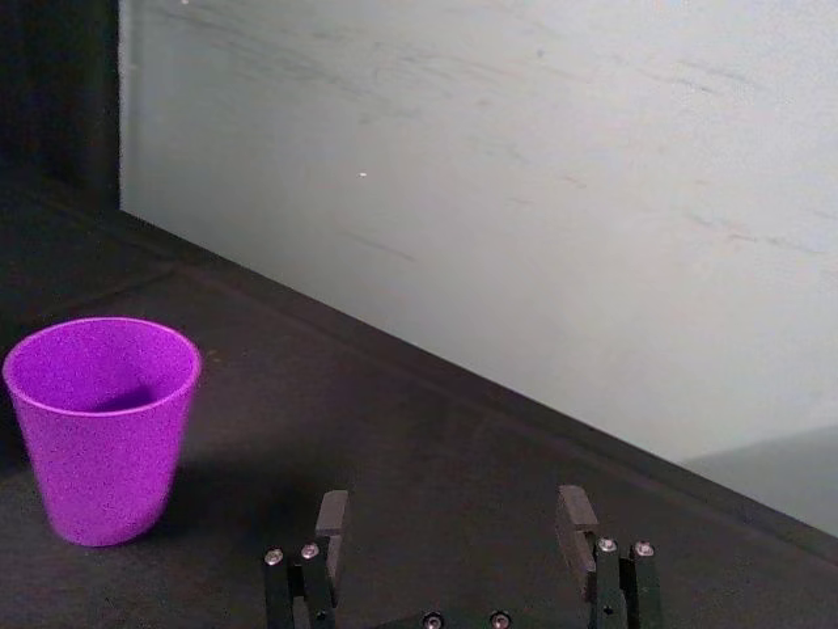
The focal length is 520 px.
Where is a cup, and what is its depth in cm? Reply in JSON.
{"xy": [100, 387], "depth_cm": 24.2}
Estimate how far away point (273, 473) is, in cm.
29.3
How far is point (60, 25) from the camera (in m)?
0.709
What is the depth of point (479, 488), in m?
0.323
